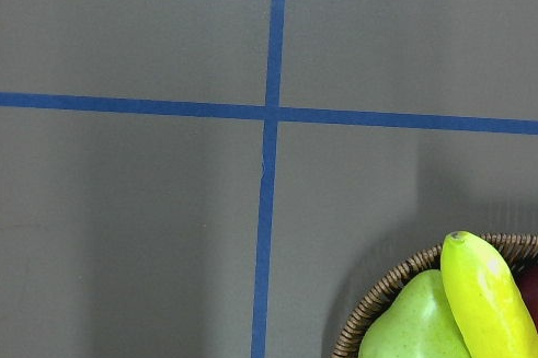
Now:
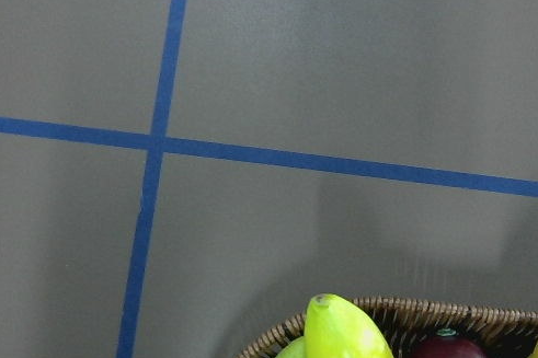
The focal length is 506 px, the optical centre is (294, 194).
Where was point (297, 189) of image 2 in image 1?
[399, 146]
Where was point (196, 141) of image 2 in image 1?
[307, 109]
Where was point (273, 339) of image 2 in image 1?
[400, 275]
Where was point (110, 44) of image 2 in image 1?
[222, 26]
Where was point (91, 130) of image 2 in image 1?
[213, 106]
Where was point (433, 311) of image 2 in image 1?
[535, 243]
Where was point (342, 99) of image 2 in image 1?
[434, 61]
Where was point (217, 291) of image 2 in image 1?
[335, 240]
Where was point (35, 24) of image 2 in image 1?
[153, 12]
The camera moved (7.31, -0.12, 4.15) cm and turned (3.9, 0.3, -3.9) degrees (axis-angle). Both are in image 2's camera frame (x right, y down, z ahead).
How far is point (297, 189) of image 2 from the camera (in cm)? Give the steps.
Match in image 1: (399, 146)
Lens distortion: small
Without the rotation = (399, 146) rotated by (-3.9, -0.3, 3.9) degrees = (398, 188)
Shift in x = 398 − 297 = 101 px
Pixels from centre = 398 − 294 = 104 px
Depth = (focal length × move right − pixels from centre × move ahead) ÷ shift = (506 × 7.31 − 104 × 4.15) ÷ 101 = (3698.86 − 431.6) ÷ 101 = 3267.26 ÷ 101 = 32.3 cm
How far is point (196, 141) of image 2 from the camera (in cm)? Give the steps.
Match in image 1: (307, 109)
Lens distortion: small
Without the rotation = (307, 109) rotated by (-3.9, -0.3, 3.9) degrees = (309, 145)
Shift in x = 309 − 196 = 113 px
Pixels from centre = 309 − 294 = 15 px
Depth = (focal length × move right − pixels from centre × move ahead) ÷ shift = (506 × 7.31 − 15 × 4.15) ÷ 113 = (3698.86 − 62.25) ÷ 113 = 3636.61 ÷ 113 = 32.2 cm
